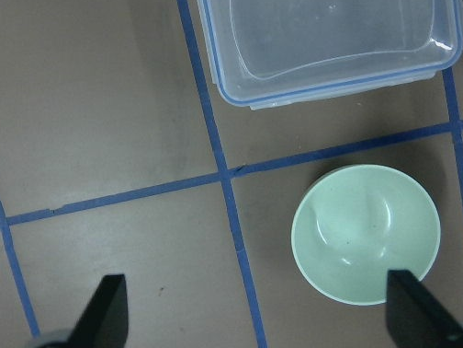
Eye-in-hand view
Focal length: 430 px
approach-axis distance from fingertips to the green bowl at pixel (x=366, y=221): 27.8cm.
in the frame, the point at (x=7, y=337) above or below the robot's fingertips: Below.
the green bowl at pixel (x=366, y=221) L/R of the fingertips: Right.
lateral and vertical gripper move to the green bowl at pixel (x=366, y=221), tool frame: Right: 13.6cm / down: 7.1cm.
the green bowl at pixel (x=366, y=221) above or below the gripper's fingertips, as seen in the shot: Above.
